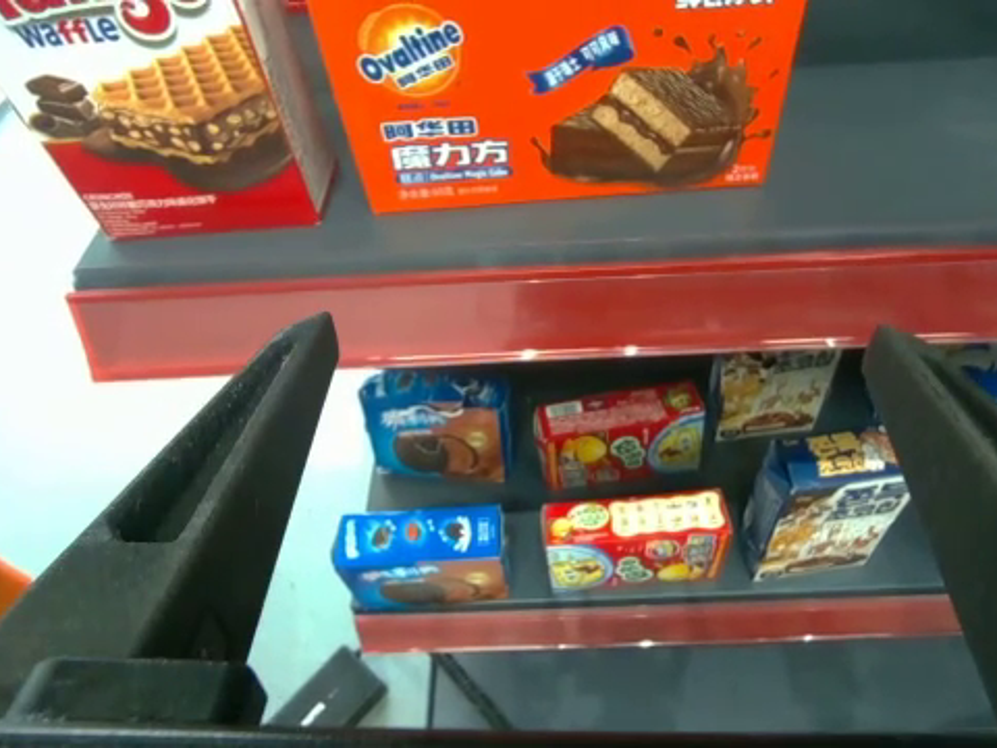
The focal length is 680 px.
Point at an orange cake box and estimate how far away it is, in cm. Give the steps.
Position in the image: (572, 96)
Edge pixels: (339, 107), (782, 107)
Size in pixels = 782 - 339 = 443 px
Real size ~ 15.8 cm
Distance from the camera = focal length * real size / size in pixels = 680 * 15.8 / 443 = 24.3 cm
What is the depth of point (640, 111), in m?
0.244
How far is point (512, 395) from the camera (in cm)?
60.5
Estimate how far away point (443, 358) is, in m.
0.278
